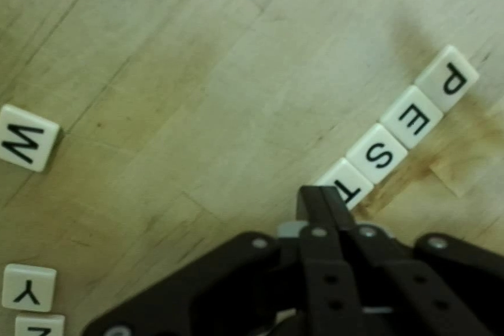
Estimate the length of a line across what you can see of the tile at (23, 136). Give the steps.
Real size ≈ 1.9 cm
Endpoints: (13, 163), (32, 113)
Apparent size = √((32 - 13)² + (163 - 113)²) = 53 px
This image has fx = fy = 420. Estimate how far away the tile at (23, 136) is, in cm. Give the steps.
Depth = focal length · real size / apparent size = 420 · 1.9 / 53 = 15.1 cm
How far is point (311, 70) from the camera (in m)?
0.155
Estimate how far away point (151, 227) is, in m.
0.169
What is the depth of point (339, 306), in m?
0.088
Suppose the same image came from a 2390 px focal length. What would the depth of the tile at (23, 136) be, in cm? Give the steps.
Depth = focal length · real size / apparent size = 2390 · 1.9 / 53 = 85.7 cm
